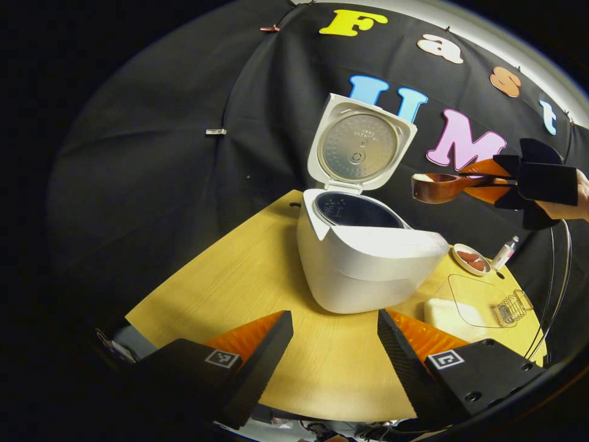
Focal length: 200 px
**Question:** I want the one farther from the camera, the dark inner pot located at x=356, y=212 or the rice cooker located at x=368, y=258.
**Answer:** dark inner pot

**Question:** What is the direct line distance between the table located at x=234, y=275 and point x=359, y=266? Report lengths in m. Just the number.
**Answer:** 0.256

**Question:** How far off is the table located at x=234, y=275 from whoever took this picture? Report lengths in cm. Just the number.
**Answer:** 36.8

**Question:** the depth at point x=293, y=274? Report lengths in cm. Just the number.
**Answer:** 40.6

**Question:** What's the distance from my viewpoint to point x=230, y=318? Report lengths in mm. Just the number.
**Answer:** 279

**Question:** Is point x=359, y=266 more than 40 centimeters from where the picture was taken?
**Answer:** No.

